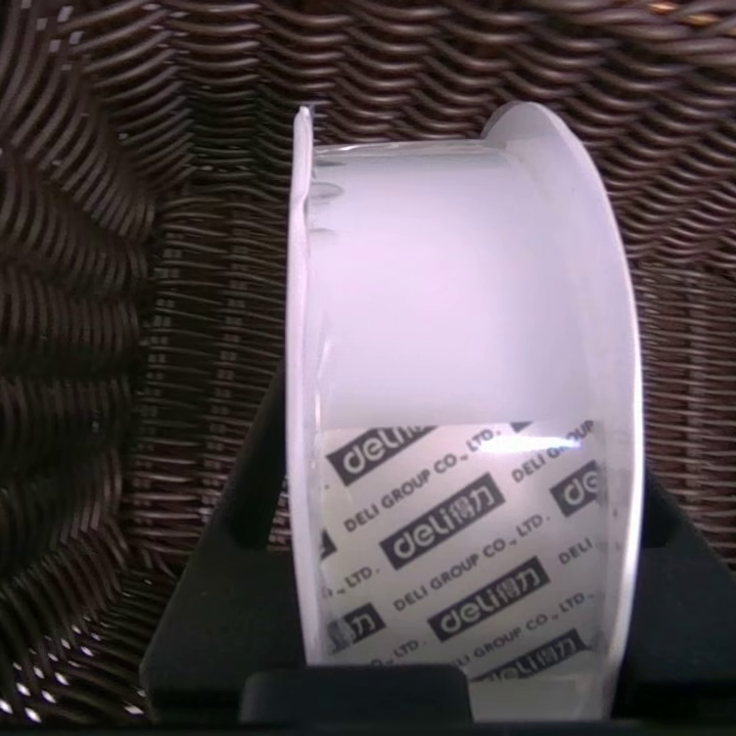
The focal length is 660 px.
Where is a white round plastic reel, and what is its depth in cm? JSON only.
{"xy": [464, 443], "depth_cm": 7.0}
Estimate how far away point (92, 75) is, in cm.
15.7
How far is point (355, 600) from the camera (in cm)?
7.0
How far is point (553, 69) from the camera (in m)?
0.159
